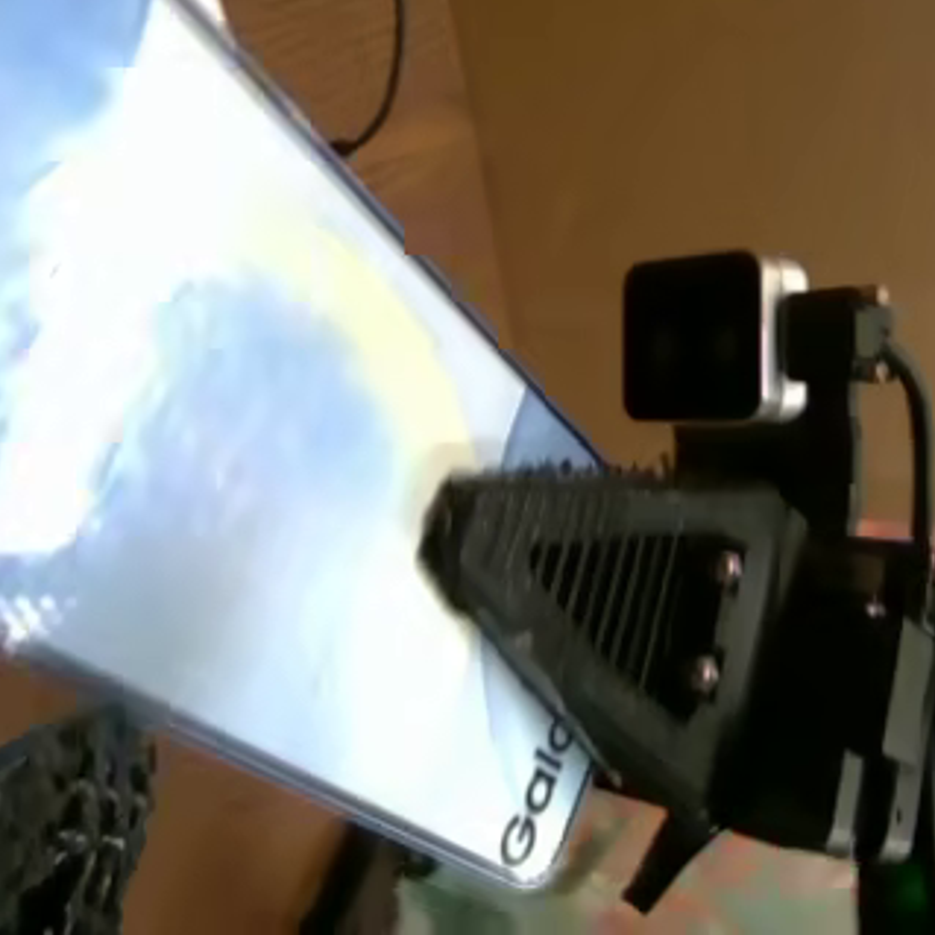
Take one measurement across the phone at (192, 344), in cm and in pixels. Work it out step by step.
Physical size ≈ 7.4 cm
Endpoints: (48, 657), (293, 128)
Size in pixels = √((293 - 48)² + (657 - 128)²) = 583 px
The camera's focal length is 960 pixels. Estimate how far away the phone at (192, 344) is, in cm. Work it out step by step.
Depth = focal length × physical size / size in pixels = 960 × 7.4 / 583 = 12.2 cm
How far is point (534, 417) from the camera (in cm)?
17.4
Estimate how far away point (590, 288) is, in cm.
86.4
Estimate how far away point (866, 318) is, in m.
0.23
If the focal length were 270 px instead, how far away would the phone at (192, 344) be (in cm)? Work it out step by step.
Depth = focal length × physical size / size in pixels = 270 × 7.4 / 583 = 3.4 cm
